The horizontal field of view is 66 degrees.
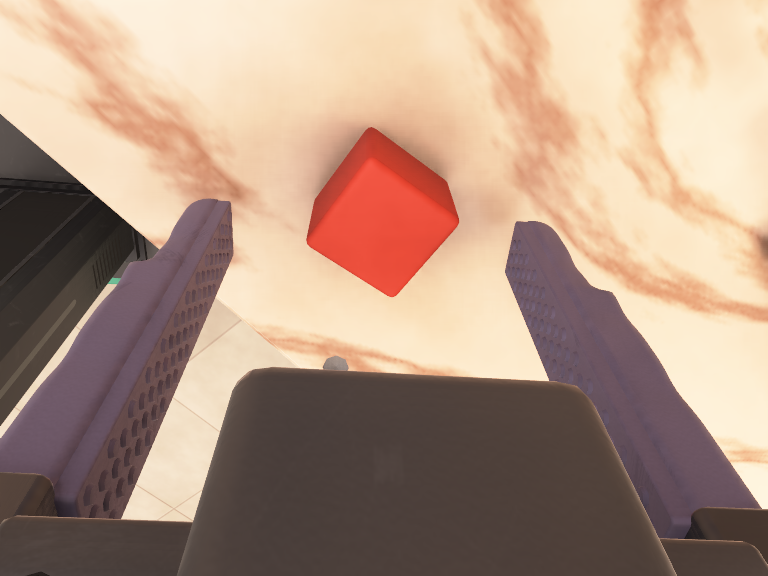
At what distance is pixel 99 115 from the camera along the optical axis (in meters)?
0.166

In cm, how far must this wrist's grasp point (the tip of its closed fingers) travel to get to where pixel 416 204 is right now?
2.2

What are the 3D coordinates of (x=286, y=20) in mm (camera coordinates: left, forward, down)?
(26, 155, -70)

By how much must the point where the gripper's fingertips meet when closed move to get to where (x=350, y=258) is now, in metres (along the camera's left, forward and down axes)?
(0.006, -0.011, 0.006)

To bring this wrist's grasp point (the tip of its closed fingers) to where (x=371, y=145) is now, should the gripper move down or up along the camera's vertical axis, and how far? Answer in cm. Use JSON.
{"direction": "up", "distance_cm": 2.3}

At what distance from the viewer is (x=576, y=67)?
163 mm

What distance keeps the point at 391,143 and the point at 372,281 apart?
0.040m

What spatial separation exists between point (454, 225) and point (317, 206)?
4.0 centimetres

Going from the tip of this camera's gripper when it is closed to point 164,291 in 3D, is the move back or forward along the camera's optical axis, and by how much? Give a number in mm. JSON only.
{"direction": "back", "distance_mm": 50}

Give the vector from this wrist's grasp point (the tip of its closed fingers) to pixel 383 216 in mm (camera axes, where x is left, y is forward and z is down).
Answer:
(-3, -17, -4)

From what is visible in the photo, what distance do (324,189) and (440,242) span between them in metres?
0.040

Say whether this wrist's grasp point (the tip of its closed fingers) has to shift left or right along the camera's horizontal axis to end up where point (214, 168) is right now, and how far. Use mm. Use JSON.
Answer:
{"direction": "left", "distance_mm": 47}

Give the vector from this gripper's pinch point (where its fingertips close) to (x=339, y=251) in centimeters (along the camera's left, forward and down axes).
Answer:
(0.9, -1.2, 0.5)

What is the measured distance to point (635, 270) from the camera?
0.643ft

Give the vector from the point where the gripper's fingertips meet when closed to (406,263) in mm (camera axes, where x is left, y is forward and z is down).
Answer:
(-9, -9, 8)

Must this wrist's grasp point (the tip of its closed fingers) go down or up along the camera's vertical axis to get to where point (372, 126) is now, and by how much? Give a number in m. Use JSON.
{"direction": "up", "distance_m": 0.032}

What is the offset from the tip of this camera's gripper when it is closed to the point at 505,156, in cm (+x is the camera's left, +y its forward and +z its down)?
(-3.9, 0.7, -2.5)

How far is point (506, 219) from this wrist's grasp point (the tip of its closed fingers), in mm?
46

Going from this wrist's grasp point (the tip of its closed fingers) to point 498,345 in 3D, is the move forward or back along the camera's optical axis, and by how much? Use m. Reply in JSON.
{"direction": "forward", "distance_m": 0.043}

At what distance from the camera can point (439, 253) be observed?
191 mm
